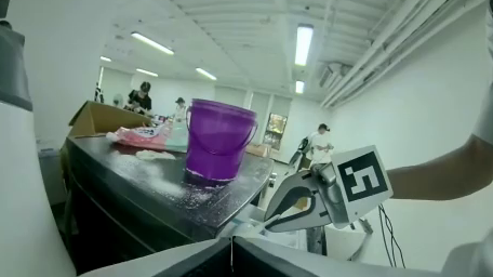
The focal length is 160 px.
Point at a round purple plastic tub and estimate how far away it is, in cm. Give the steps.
Location: (218, 141)
Opposite edges: (188, 140), (247, 145)
Span in the image = √((247 - 188)² + (145 - 140)²) = 59 px
Real span ≈ 13.3 cm
Depth = focal length · real span / span in the image = 160 · 13.3 / 59 = 36.1 cm
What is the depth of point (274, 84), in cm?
421.9
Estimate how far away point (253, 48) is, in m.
3.032
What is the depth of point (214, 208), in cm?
24.9
